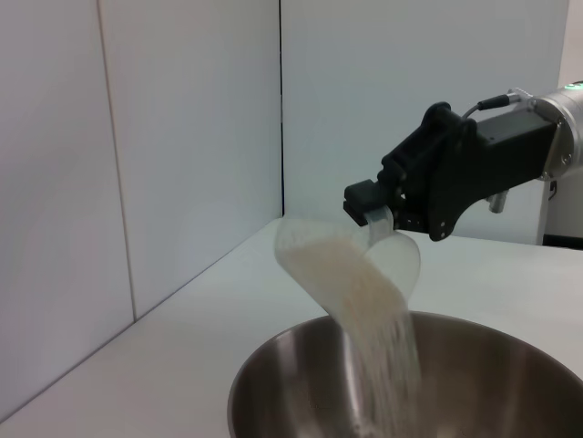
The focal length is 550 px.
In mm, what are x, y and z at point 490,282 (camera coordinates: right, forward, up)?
(253, 689, -75)

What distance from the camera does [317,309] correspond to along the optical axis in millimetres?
627

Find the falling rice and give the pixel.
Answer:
(378,319)

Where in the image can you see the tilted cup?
(401, 260)

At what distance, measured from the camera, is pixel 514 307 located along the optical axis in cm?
62.7

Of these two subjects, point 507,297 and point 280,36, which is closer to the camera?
point 507,297

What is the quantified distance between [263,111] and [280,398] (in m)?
0.550

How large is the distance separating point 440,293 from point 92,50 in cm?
45.8

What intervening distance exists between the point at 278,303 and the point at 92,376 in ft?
0.718

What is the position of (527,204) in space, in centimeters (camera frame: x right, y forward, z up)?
(35.1, 81.0, 2.4)

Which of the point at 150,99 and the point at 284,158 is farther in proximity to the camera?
the point at 284,158

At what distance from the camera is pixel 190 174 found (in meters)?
0.673

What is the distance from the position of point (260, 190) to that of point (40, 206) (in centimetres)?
44.6

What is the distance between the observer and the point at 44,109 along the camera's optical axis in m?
0.453

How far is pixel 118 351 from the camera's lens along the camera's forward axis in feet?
1.805

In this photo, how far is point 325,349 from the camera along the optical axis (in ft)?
1.344

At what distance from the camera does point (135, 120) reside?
0.562 m

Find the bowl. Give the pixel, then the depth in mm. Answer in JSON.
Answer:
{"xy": [283, 384], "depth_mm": 386}

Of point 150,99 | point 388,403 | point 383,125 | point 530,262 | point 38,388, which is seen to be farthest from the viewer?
point 383,125

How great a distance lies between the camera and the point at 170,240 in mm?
649
